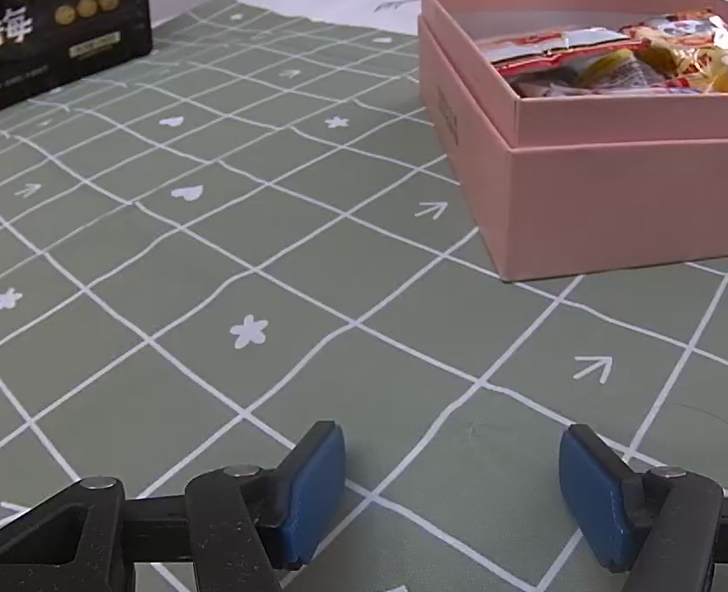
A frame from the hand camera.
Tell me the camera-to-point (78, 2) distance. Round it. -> The depth is 47 cm.
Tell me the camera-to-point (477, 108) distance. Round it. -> The depth is 23 cm.
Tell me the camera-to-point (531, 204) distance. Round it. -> The depth is 21 cm.
